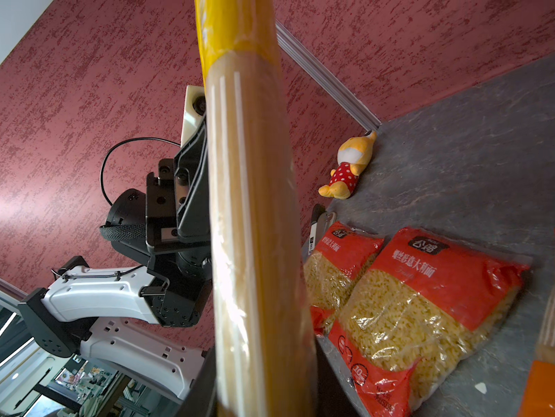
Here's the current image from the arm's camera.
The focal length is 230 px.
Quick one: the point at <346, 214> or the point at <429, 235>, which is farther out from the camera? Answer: The more distant is the point at <346, 214>.
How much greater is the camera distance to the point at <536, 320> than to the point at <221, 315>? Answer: The point at <536, 320> is farther by 7.1 in.
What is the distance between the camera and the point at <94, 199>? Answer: I'd say 24.8 in.
